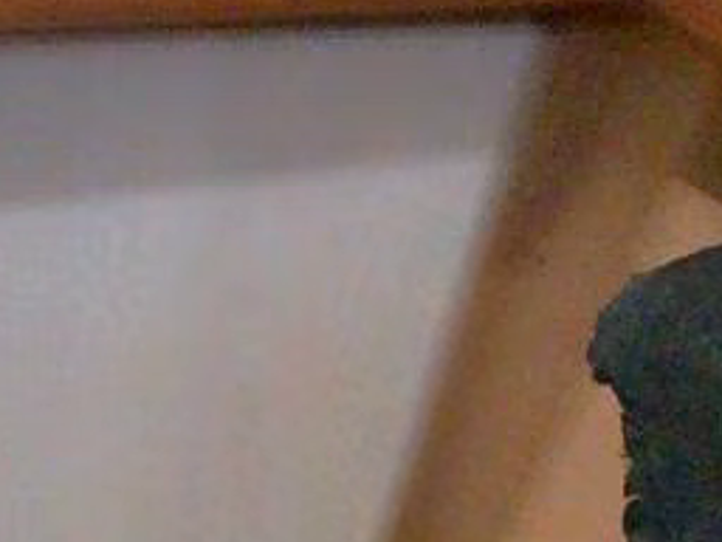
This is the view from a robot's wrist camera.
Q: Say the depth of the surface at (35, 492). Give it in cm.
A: 39 cm
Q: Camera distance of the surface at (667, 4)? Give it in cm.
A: 32 cm
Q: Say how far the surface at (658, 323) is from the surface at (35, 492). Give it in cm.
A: 33 cm
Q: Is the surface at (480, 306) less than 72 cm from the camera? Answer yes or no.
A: Yes
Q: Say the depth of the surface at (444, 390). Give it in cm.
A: 44 cm
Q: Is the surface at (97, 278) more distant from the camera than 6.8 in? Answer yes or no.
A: Yes
